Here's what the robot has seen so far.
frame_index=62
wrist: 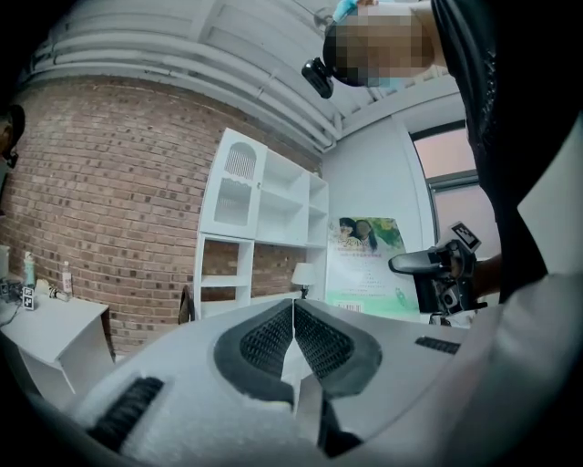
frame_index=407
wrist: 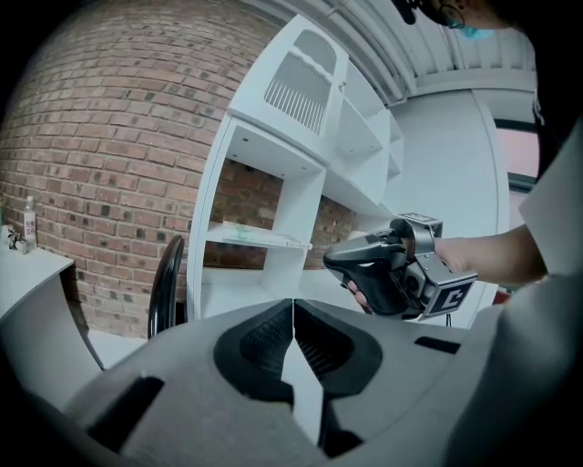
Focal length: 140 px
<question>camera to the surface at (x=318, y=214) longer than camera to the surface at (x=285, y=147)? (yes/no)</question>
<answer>yes</answer>
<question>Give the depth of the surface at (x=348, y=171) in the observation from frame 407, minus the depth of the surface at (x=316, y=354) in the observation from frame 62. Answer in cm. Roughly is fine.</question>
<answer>68</answer>
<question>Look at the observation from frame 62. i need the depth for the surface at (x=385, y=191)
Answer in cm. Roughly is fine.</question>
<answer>113</answer>
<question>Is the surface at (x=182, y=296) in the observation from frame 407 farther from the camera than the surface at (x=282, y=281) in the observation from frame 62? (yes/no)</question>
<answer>no</answer>
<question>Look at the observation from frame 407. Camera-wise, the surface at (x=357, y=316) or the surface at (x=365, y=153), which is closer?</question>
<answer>surface at (x=357, y=316)</answer>
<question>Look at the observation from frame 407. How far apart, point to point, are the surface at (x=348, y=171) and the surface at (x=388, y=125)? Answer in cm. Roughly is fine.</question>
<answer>37</answer>
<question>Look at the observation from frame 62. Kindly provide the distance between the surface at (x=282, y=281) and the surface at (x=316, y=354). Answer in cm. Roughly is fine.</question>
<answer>123</answer>
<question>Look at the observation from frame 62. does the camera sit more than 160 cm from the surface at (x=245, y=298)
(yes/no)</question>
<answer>no</answer>
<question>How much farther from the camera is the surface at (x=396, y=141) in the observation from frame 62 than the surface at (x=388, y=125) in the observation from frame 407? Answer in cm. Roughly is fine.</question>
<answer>48</answer>
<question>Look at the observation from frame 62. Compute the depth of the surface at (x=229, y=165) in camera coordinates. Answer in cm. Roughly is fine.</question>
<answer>69</answer>
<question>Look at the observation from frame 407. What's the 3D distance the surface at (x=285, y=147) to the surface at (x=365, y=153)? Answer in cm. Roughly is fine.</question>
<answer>62</answer>
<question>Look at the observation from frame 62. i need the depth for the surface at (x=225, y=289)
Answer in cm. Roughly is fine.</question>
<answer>91</answer>
